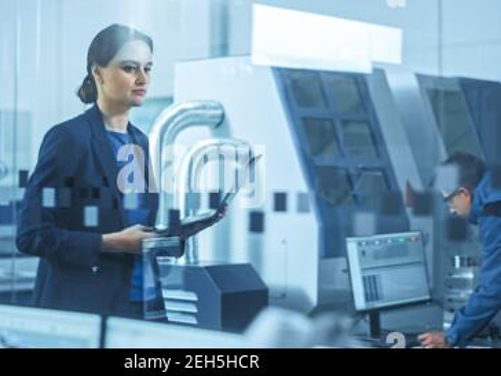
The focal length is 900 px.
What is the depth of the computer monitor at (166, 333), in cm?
136.6
